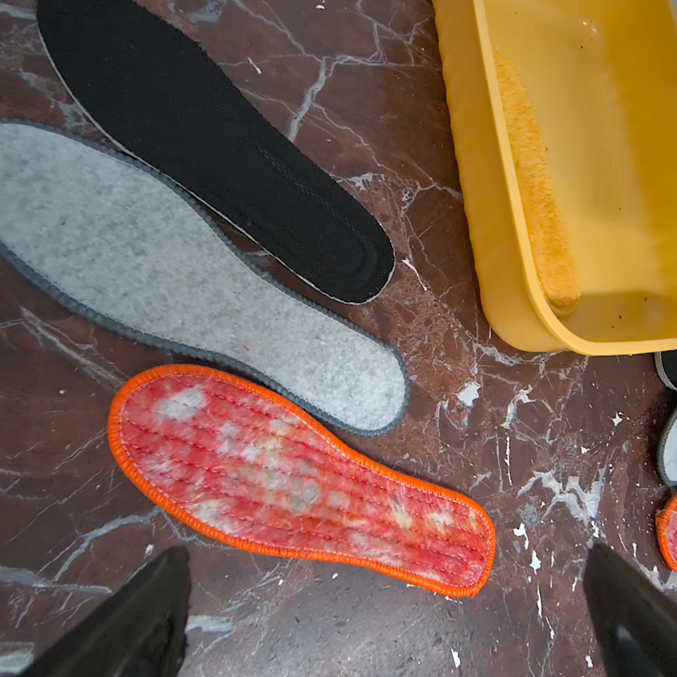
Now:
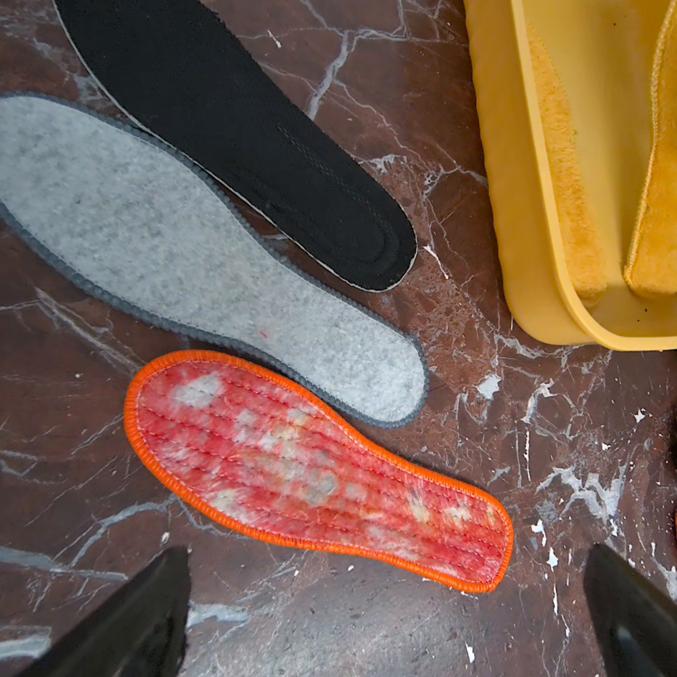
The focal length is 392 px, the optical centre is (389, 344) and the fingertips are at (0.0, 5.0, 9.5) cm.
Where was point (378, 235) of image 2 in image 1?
[358, 250]
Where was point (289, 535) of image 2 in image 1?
[273, 544]
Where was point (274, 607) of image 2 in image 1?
[259, 617]
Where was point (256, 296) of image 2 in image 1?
[239, 310]
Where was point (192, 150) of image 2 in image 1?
[175, 172]
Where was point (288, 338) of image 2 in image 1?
[270, 350]
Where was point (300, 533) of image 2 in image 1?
[283, 541]
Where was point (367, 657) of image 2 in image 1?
[352, 665]
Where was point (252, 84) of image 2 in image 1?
[233, 109]
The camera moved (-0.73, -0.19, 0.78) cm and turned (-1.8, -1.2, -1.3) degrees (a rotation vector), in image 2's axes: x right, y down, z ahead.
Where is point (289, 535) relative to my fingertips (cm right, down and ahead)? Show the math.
In image 1: (273, 544)
Lens distortion: small
Corrected for the turn = (273, 544) rotated by (1.8, 1.2, 1.3) degrees = (279, 525)
Disparity in x = 279 - 289 = -10 px
Pixels from centre = 279 - 389 = -110 px
Depth = (focal length * move right - pixels from centre * move ahead) / disparity = (392 * (-0.73) - (-110) * 0.78) / (-10) = (-286.16 - (-85.8)) / (-10) = -200.36 / (-10) = 20.0 cm
Right of the camera: about -5.1 cm
Down from the camera: about 9.1 cm
Offset = (right, down, depth) - fingertips = (-5.1, 9.1, 20.0) - (0.0, 5.0, 9.5) = (-5.1, 4.1, 10.5) cm
Is that point where the fingertips would close? no
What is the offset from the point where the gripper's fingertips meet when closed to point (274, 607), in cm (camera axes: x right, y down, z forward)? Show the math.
In image 1: (259, 617)
Lens distortion: small, but non-square pixels can throw off triangulation
Depth by eye: about 20.5 cm
Right of the camera: about -6.0 cm
Down from the camera: about 12.9 cm
Offset = (right, down, depth) - fingertips = (-6.0, 12.9, 20.5) - (0.0, 5.0, 9.5) = (-6.0, 7.9, 11.0) cm
Is that point where the fingertips would close? no
